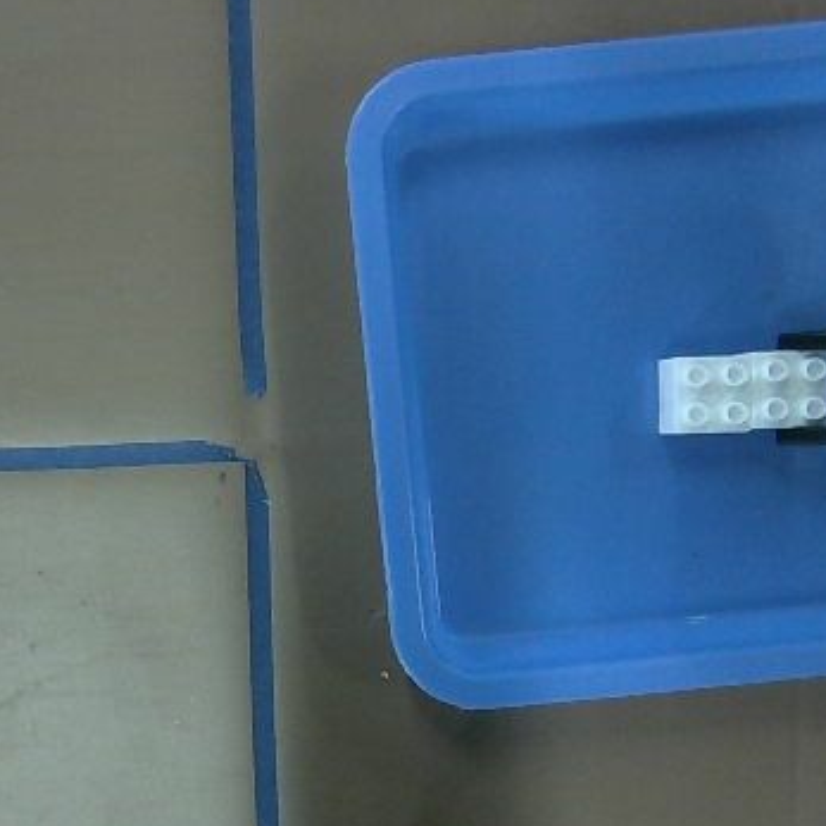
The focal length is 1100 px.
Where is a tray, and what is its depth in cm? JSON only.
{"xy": [577, 215], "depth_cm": 47.8}
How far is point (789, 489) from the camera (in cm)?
48.5
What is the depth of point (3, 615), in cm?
49.2
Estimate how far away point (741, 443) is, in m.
0.484
